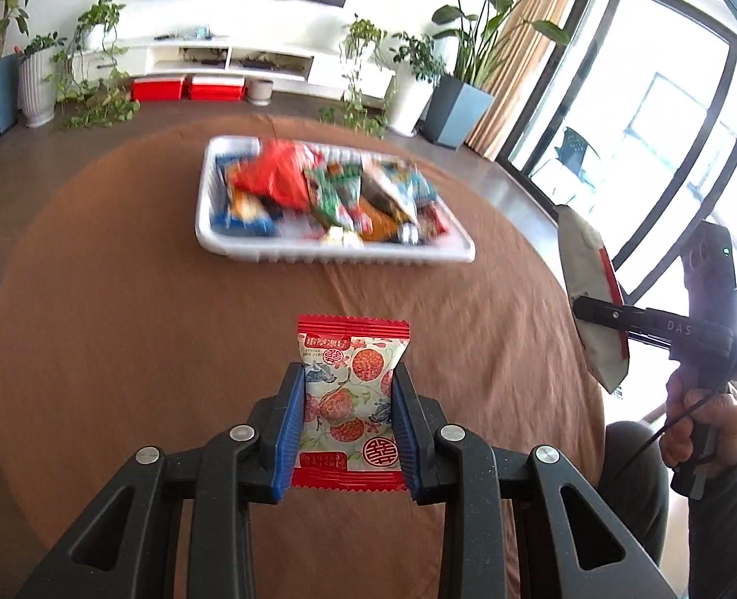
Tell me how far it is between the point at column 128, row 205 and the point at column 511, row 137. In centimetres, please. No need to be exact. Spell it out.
Two hundred ninety-one centimetres

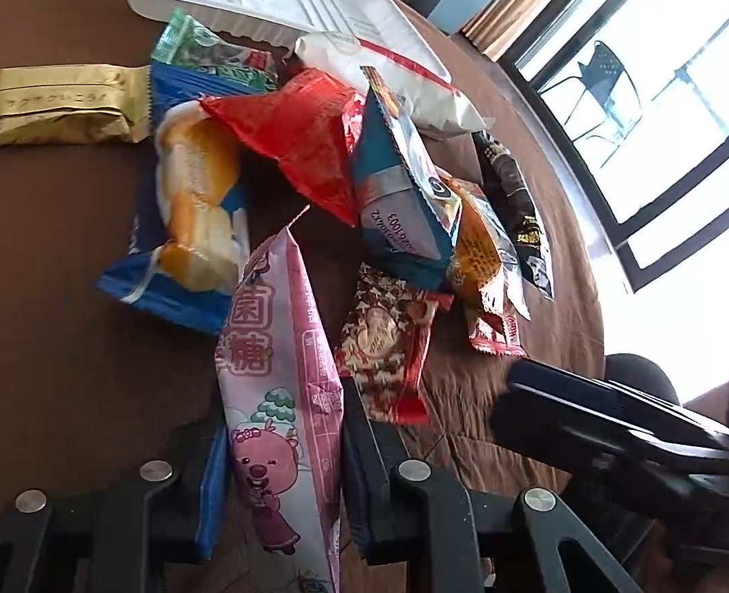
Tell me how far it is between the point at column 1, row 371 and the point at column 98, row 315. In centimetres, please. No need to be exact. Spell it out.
Five centimetres

